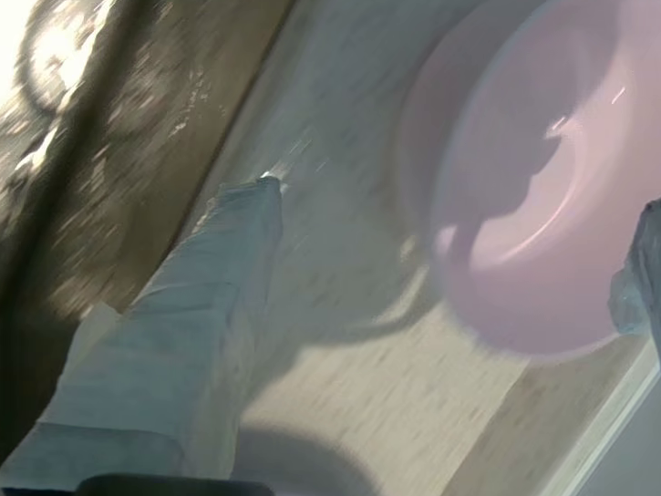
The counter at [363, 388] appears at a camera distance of 23 cm.
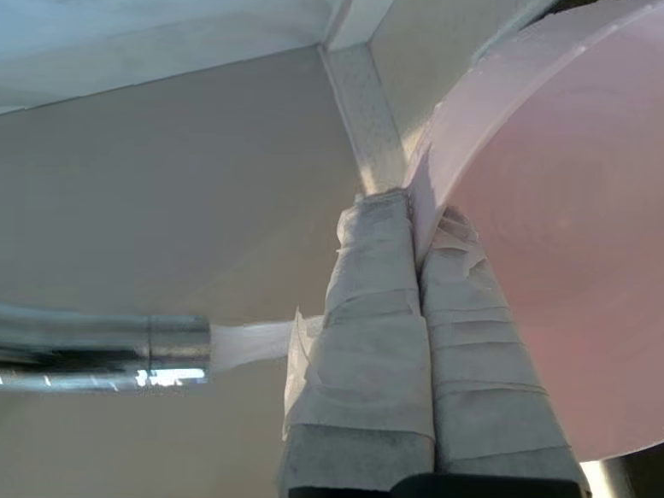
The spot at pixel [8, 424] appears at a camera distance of 45 cm.
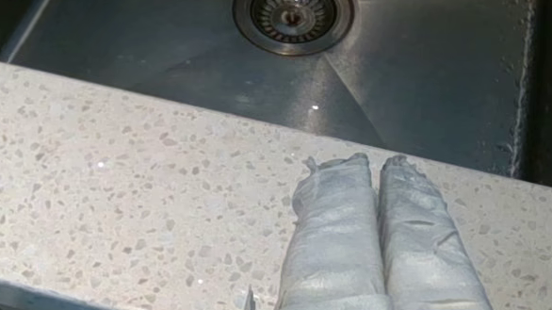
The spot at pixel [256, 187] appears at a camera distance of 24 cm.
